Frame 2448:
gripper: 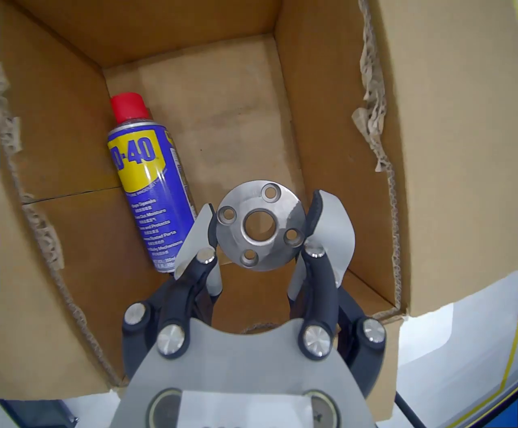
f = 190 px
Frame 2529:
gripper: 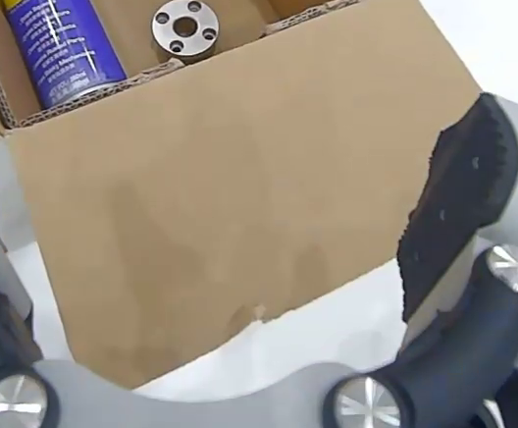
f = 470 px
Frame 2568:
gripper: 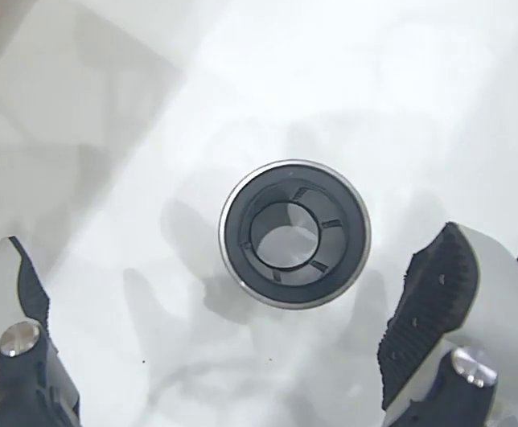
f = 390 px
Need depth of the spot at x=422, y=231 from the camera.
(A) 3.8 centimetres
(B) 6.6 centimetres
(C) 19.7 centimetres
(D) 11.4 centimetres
C
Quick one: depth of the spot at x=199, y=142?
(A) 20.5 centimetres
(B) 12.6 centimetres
A
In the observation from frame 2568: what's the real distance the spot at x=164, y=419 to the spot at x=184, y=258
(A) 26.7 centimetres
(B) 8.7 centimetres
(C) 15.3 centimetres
B
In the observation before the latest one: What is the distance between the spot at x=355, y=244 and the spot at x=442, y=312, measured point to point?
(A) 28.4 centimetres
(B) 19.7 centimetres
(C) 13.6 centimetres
C
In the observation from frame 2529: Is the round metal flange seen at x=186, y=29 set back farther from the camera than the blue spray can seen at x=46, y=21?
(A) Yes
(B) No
A
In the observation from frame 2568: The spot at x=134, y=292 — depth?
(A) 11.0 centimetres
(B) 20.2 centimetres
B
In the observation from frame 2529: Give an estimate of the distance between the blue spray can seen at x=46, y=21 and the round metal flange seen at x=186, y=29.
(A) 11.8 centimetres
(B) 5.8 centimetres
A
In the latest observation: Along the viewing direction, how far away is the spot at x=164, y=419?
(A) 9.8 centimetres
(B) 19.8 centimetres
B
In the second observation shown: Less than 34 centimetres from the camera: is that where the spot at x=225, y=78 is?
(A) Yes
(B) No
A
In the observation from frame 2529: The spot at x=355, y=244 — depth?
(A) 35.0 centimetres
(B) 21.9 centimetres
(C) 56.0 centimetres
B
